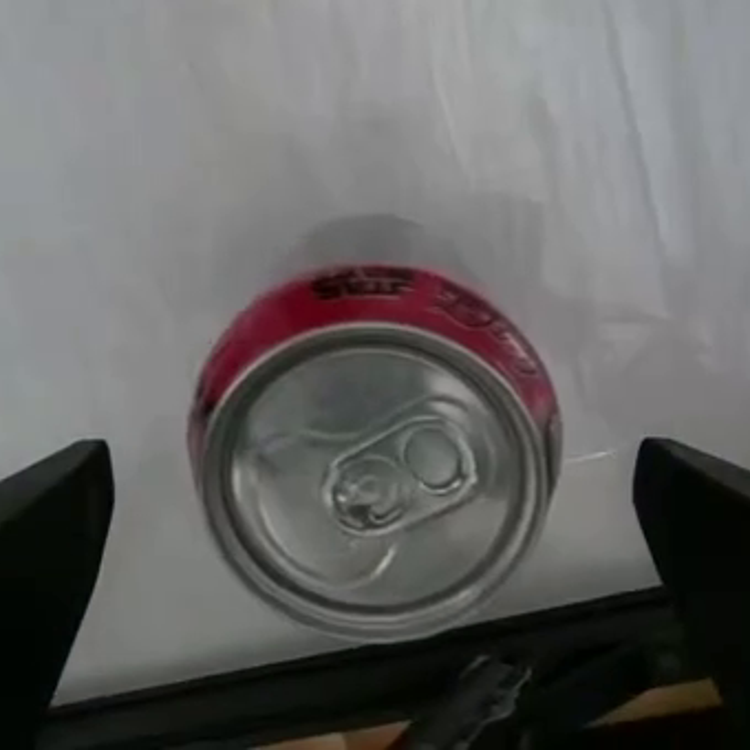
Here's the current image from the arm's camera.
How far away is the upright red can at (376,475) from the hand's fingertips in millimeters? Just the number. 11
